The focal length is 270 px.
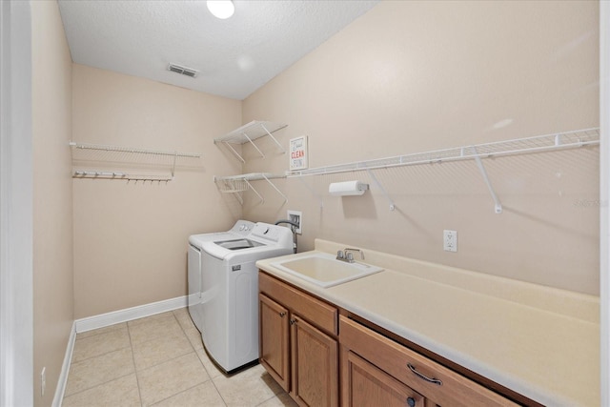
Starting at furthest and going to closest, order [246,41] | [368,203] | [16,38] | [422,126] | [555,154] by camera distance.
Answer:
[246,41]
[368,203]
[422,126]
[555,154]
[16,38]

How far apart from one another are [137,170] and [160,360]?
1828 millimetres

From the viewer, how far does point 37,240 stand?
1242 mm

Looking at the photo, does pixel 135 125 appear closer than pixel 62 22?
No

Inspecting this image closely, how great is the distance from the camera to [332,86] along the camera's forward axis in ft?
6.84

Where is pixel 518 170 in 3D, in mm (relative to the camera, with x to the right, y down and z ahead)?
(929, -145, 1156)

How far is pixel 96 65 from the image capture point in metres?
2.50

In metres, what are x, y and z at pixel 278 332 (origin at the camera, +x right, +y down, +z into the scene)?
(-0.16, 0.80, 1.65)

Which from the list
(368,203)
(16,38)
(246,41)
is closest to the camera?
(16,38)

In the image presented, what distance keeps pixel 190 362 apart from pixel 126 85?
105 inches

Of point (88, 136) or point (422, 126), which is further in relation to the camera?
point (88, 136)

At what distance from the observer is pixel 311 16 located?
188 centimetres

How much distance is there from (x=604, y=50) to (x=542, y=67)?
830 mm

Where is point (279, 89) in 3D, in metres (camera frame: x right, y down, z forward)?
(-0.25, -1.15, 2.69)

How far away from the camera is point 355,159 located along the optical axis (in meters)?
1.89

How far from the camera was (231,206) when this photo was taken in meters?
3.37

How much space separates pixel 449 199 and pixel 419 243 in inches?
11.8

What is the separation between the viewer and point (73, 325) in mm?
2416

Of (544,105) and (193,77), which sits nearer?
(544,105)

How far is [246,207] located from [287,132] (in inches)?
48.1

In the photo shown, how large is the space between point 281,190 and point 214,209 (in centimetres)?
106

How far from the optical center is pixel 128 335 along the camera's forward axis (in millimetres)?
2445

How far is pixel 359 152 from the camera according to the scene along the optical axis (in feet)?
6.14
